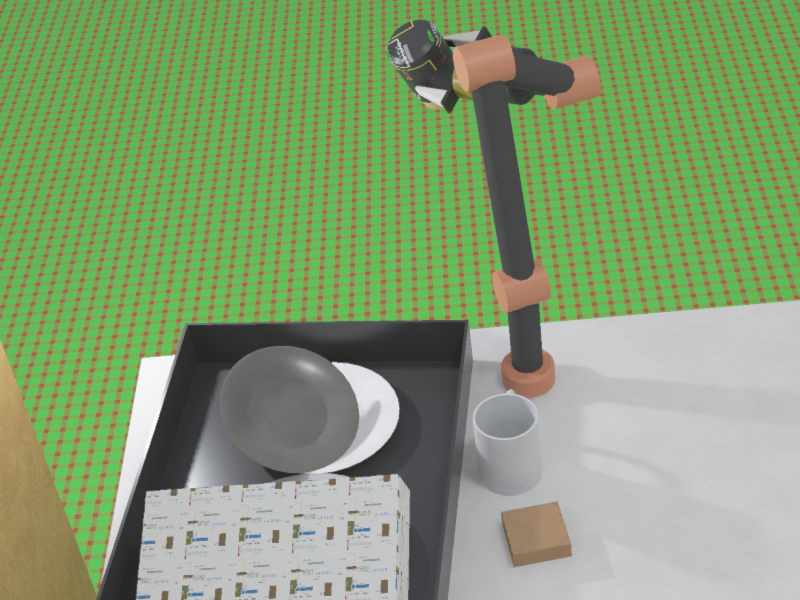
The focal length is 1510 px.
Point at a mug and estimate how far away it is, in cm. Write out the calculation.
Pixel: (508, 456)
Opposite edges: (502, 394), (514, 495)
Span in the image = √((514 − 502)² + (495 − 394)²) = 102 px
Physical span ≈ 12.8 cm
Distance = focal length × physical span / span in the image = 1510 × 12.8 / 102 = 189.5 cm
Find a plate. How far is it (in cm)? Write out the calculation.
Pixel: (289, 409)
Opposite edges: (220, 409), (358, 409)
Span in the image = 358 − 220 = 138 px
Physical span ≈ 18.5 cm
Distance = focal length × physical span / span in the image = 1510 × 18.5 / 138 = 202.4 cm
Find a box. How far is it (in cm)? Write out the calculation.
Pixel: (536, 534)
Opposite edges: (506, 539), (565, 528)
Span in the image = √((565 − 506)² + (539 − 528)²) = 60 px
Physical span ≈ 7.3 cm
Distance = focal length × physical span / span in the image = 1510 × 7.3 / 60 = 183.7 cm
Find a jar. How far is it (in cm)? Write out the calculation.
Pixel: (421, 57)
Opposite edges: (400, 26), (446, 89)
Span in the image = √((446 − 400)² + (89 − 26)²) = 78 px
Physical span ≈ 10.6 cm
Distance = focal length × physical span / span in the image = 1510 × 10.6 / 78 = 205.2 cm
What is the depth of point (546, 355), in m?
2.052
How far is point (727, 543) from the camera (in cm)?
181.7
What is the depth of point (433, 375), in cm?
209.4
